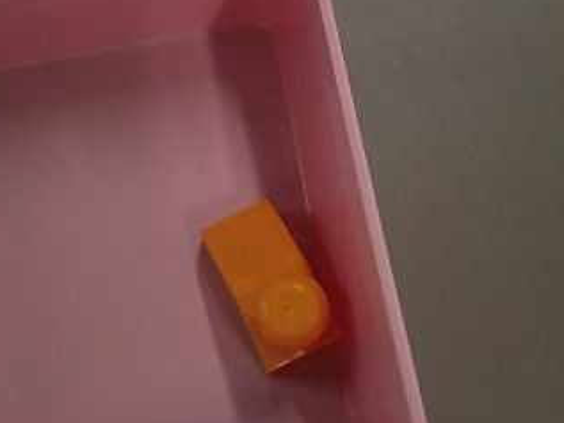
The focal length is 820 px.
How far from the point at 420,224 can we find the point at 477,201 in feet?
0.088

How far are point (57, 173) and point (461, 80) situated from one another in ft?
0.616

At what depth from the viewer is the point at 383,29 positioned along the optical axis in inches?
15.15

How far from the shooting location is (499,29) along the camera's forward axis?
386mm

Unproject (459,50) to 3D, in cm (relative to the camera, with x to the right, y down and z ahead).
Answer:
(8.2, -7.5, 38.3)

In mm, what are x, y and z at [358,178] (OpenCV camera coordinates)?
(24, -10, 258)

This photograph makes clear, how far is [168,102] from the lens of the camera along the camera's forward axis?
1.217 ft

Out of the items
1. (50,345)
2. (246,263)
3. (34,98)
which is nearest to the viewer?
(246,263)

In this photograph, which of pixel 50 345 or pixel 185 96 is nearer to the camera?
pixel 50 345

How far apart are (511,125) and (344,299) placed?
0.401 ft

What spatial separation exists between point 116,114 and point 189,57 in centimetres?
4.3

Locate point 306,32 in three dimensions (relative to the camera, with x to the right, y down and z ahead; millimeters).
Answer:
(9, -66, 302)

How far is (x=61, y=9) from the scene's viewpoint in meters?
0.336

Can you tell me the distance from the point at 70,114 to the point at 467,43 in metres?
0.186

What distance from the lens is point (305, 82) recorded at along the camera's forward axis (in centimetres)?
32.5

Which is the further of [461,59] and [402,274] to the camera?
[461,59]

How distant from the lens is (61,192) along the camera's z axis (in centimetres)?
36.0

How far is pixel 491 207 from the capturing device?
36.4 centimetres

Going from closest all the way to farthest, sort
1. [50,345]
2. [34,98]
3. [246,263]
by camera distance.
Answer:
1. [246,263]
2. [50,345]
3. [34,98]

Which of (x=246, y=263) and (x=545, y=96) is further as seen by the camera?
(x=545, y=96)

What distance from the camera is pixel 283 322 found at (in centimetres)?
29.3

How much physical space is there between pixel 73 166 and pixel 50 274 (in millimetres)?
49

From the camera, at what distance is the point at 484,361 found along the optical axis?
34.8 centimetres
